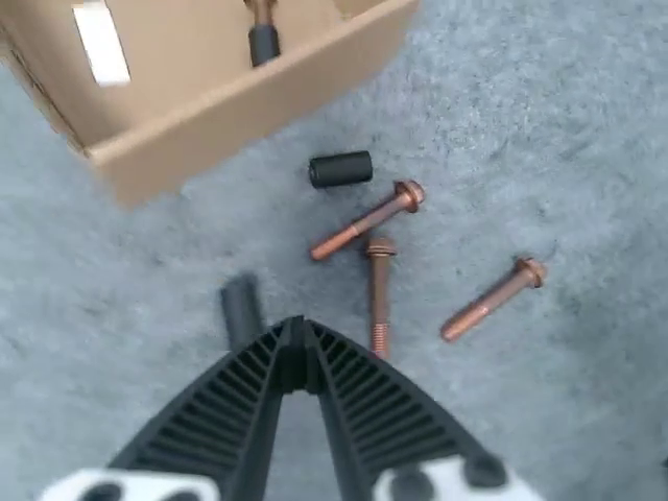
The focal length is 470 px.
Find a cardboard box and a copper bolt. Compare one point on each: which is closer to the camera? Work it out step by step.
Cardboard box: at (193, 103), depth ≈ 20.3 cm
Copper bolt: at (527, 273), depth ≈ 28.2 cm
Depths: 20.3 < 28.2
Answer: cardboard box
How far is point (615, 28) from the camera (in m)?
0.36
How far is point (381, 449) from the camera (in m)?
0.08
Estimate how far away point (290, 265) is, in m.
0.27
